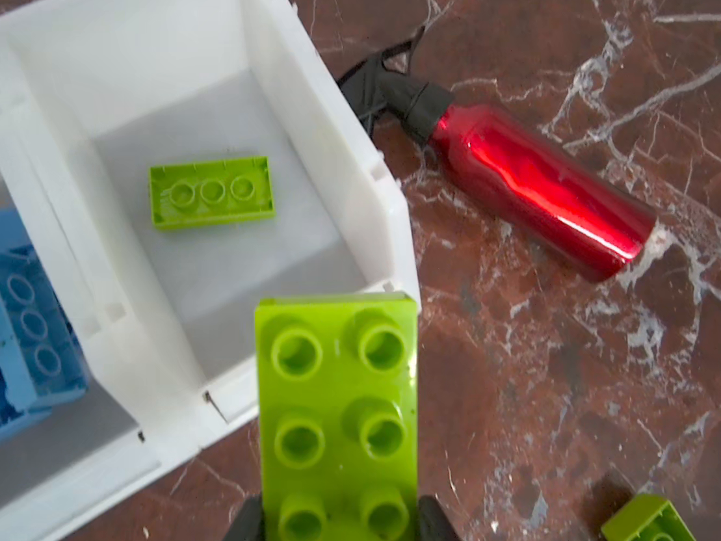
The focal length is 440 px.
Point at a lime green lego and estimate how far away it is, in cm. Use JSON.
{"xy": [337, 419], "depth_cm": 8.4}
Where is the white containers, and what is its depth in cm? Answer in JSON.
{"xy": [368, 156], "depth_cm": 18.0}
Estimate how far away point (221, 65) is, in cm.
25.0
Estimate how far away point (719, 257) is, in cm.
27.6
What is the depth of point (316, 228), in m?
0.25
